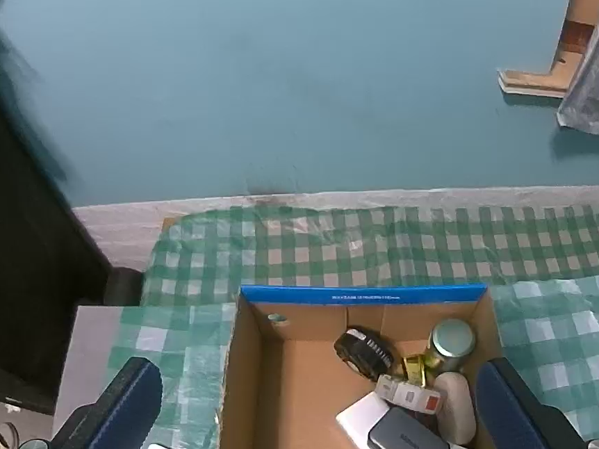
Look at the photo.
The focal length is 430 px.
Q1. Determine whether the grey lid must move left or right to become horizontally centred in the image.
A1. Left

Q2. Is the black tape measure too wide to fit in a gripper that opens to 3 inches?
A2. No

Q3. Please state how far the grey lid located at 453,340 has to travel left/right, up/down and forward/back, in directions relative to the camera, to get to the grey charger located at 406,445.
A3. 2 inches to the left; 3 inches down; 2 inches back

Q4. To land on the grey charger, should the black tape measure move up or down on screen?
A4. Down

